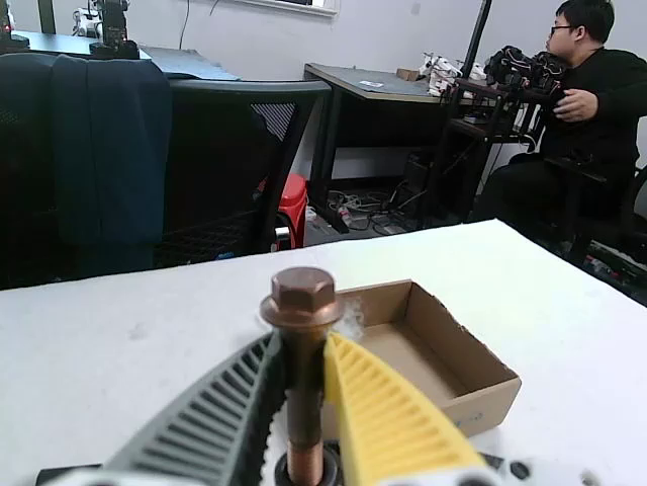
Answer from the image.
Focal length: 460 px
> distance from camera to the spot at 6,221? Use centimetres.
54.7 cm
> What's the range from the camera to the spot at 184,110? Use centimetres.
52.2 cm
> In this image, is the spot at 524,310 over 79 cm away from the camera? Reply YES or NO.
NO
